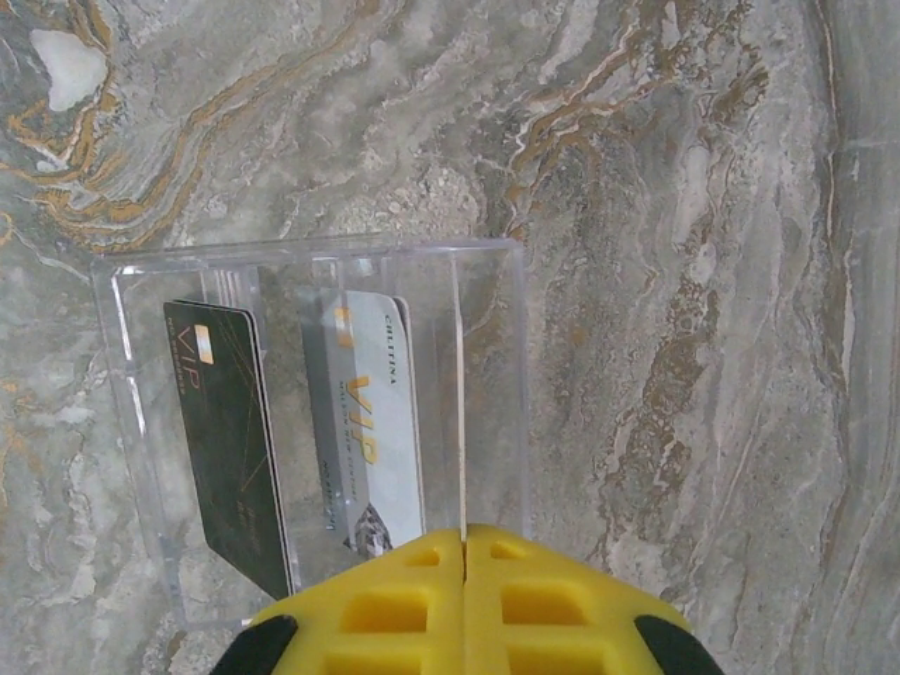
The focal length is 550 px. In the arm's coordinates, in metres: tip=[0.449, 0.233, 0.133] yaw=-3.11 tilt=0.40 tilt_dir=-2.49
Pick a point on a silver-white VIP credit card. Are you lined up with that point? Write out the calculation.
Silver-white VIP credit card: at (357, 352)
Going straight down, the gripper lands at: (391, 439)
Offset right in the image ~ -0.004 m
Offset up in the image ~ 0.021 m
Image right, in the arm's axes = (cos(yaw), sin(yaw)) = (cos(-3.11), sin(-3.11)) = (-1.000, -0.032)
Image up, in the arm's axes = (-sin(yaw), cos(yaw)) = (0.032, -1.000)
Move = offset right * image right + offset up * image up = -0.004 * (-1.000, -0.032) + 0.021 * (0.032, -1.000) = (0.005, -0.021) m
New position = tip + move = (0.449, 0.233) + (0.005, -0.021) = (0.454, 0.212) m
Length of the move = sqrt(0.005**2 + (-0.021)**2) = 0.022 m
Lined up (within 0.02 m)? 0.022 >= 0.02, so no
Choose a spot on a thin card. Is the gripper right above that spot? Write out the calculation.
Thin card: at (214, 343)
Going straight down, the gripper lands at: (391, 439)
Offset right in the image ~ -0.041 m
Offset up in the image ~ 0.023 m
Image right, in the arm's axes = (cos(yaw), sin(yaw)) = (cos(-3.11), sin(-3.11)) = (-1.000, -0.032)
Image up, in the arm's axes = (-sin(yaw), cos(yaw)) = (0.032, -1.000)
Move = offset right * image right + offset up * image up = -0.041 * (-1.000, -0.032) + 0.023 * (0.032, -1.000) = (0.042, -0.022) m
New position = tip + move = (0.449, 0.233) + (0.042, -0.022) = (0.491, 0.211) m
Length of the move = sqrt(0.042**2 + (-0.022)**2) = 0.047 m
Lined up (within 0.02 m)? 0.047 >= 0.02, so no
